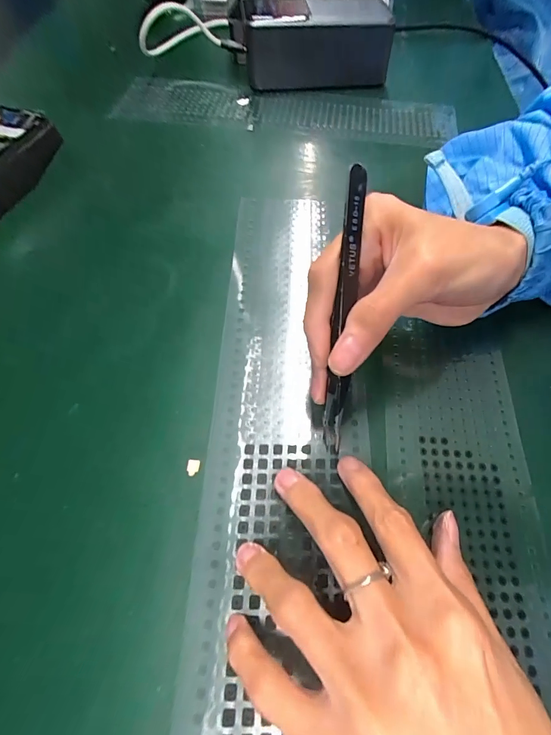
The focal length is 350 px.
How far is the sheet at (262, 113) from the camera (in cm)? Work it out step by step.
Edges: (122, 95), (456, 126)
Actual size ≈ 29.8 cm
Size in the image = √((456 - 122)² + (126 - 95)²) = 335 px
Depth = focal length × actual size / size in the image = 350 × 29.8 / 335 = 31.1 cm
